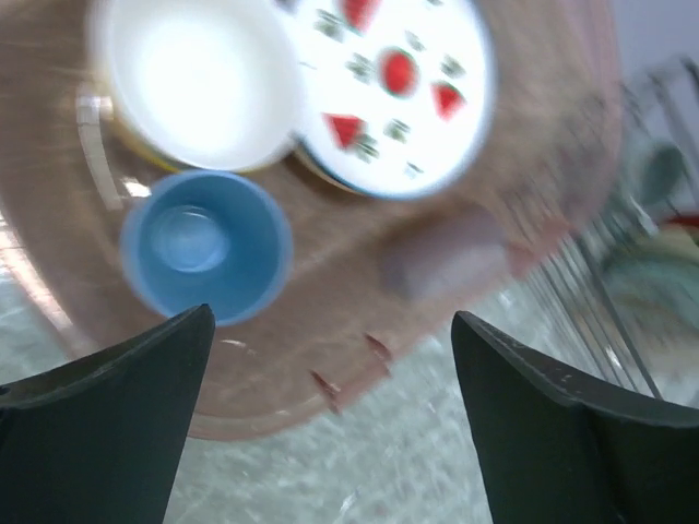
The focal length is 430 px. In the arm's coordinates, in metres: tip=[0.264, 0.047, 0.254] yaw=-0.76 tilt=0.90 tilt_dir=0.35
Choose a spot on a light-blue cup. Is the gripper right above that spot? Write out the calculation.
Light-blue cup: at (208, 240)
Where the gripper would land: (230, 271)
Offset right in the picture ≈ -0.009 m
Offset up in the picture ≈ 0.019 m
Picture right, in the arm's axes = (cos(yaw), sin(yaw)) = (cos(-0.76), sin(-0.76)) = (0.725, -0.689)
Picture up, in the arm's axes = (-sin(yaw), cos(yaw)) = (0.689, 0.725)
Move = offset right × picture right + offset up × picture up = -0.009 × (0.725, -0.689) + 0.019 × (0.689, 0.725) = (0.007, 0.020) m
Target = tip + move = (0.264, 0.047) + (0.007, 0.020) = (0.271, 0.067) m
Length of the move = √(0.007² + 0.020²) = 0.021 m
Lined up (within 0.02 m)? 0.021 ≥ 0.02, so no
